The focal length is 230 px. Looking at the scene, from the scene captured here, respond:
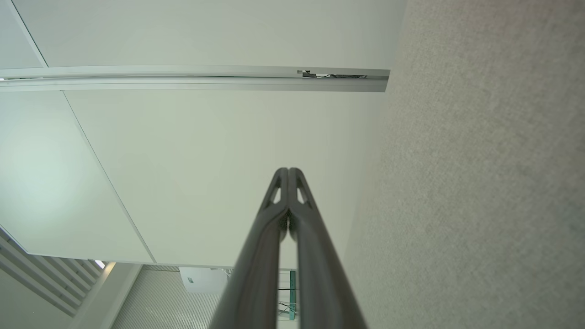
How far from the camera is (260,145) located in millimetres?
769

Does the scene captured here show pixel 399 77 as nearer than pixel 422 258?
No

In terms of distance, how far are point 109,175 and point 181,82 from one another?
1.733 ft

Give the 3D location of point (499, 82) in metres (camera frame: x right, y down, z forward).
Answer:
(0.137, -0.052, 0.142)

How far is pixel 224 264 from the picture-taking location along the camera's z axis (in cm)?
120.6

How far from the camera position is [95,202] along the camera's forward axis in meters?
0.922

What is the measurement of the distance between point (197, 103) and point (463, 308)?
0.729 metres

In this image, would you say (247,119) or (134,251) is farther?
(134,251)

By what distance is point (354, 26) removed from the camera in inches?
21.94

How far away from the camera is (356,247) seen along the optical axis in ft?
1.566

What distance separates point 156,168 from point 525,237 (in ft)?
3.130

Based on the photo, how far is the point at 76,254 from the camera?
44.46 inches

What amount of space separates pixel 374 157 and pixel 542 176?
10.60 inches

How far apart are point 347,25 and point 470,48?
1.515 ft

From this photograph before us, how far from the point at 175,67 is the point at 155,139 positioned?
10.65 inches

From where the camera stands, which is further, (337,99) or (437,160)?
(337,99)

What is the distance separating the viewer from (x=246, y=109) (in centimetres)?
69.4

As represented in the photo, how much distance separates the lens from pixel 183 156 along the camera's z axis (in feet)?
2.609

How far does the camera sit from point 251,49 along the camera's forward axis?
59.3 cm

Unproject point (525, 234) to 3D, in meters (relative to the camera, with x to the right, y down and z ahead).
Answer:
(0.137, 0.044, 0.124)

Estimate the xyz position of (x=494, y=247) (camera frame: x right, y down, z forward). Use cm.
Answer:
(13.6, 5.9, 14.4)

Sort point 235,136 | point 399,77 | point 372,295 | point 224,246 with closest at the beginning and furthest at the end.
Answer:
point 399,77
point 372,295
point 235,136
point 224,246

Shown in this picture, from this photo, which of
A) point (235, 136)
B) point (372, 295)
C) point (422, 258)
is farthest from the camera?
point (235, 136)
